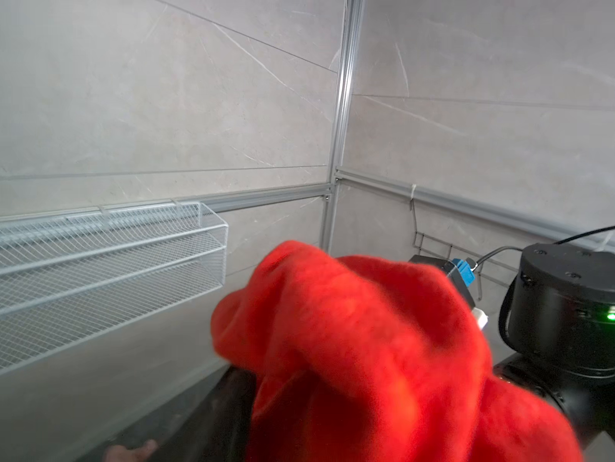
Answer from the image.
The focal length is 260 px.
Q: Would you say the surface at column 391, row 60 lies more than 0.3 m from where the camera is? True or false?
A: True
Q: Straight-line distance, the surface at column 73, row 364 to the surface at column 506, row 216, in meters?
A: ~0.879 m
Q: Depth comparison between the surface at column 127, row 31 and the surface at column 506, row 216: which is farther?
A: The surface at column 506, row 216
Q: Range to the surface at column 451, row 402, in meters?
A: ~0.060 m
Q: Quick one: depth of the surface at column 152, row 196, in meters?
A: ~0.506 m
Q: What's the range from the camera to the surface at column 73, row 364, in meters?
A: ~0.505 m
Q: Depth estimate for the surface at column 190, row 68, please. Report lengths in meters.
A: ~0.472 m
